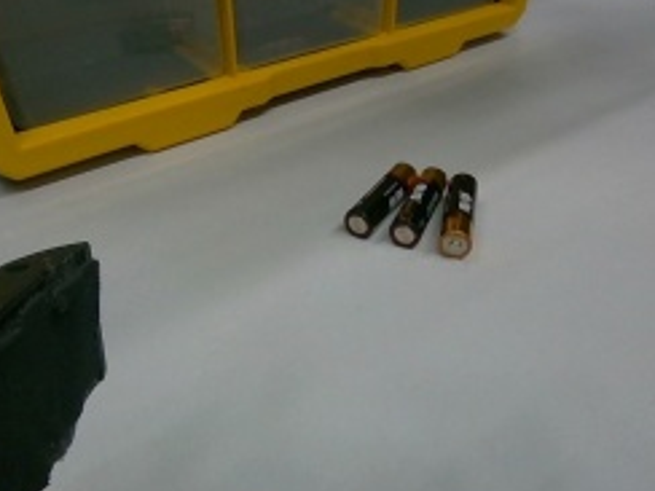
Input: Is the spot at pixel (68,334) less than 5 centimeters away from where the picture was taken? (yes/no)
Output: No
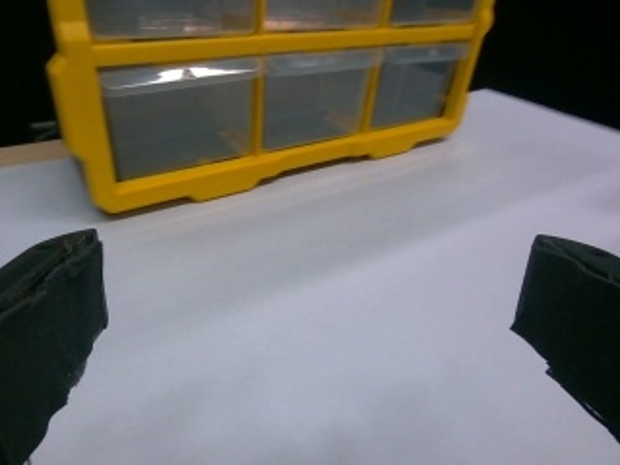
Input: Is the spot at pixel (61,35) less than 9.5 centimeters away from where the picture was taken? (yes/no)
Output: No
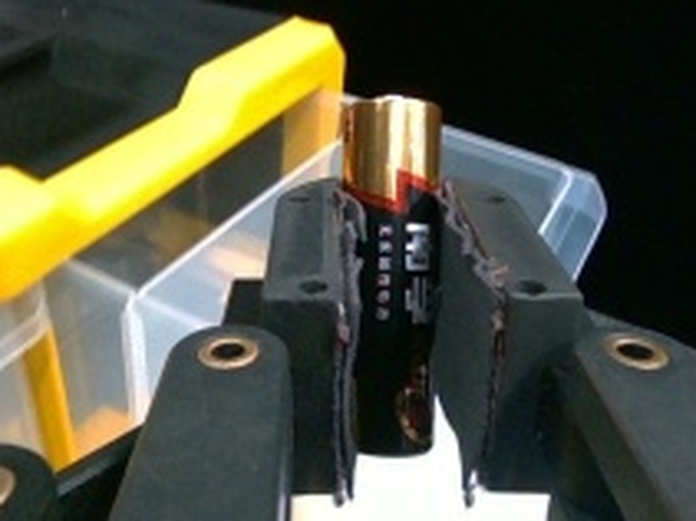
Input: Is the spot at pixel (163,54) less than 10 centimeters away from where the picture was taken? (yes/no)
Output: No
